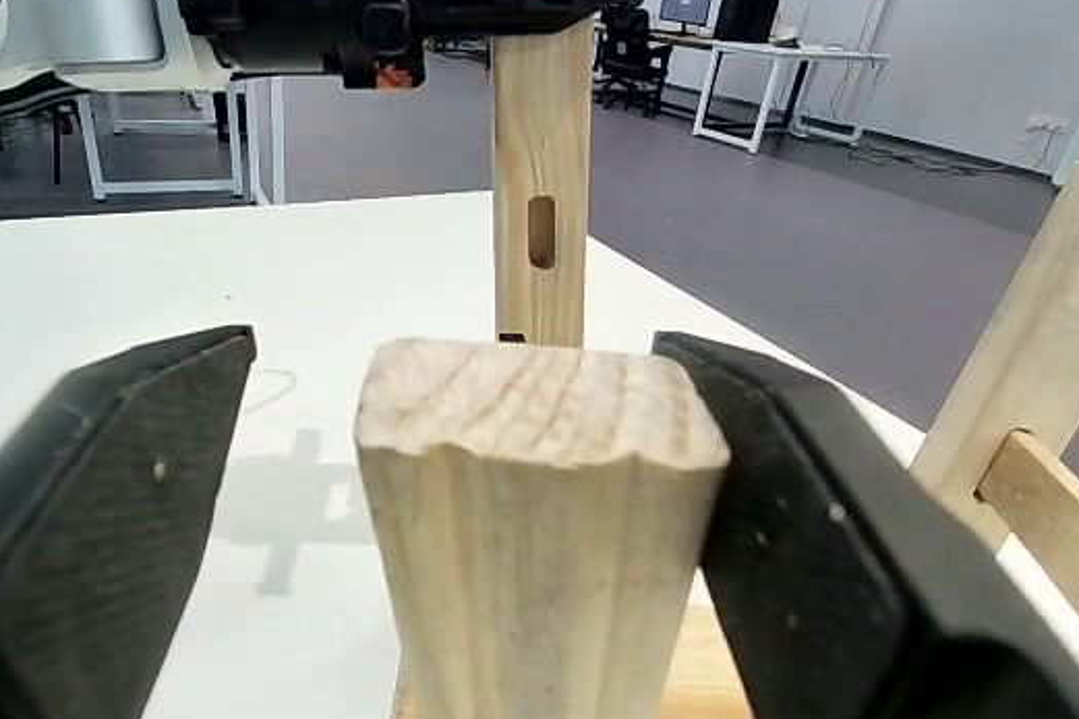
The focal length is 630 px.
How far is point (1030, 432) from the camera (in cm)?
21.2
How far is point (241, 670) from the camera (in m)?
0.259
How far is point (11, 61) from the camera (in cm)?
21.2
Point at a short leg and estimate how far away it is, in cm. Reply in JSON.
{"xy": [535, 498], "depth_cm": 7.0}
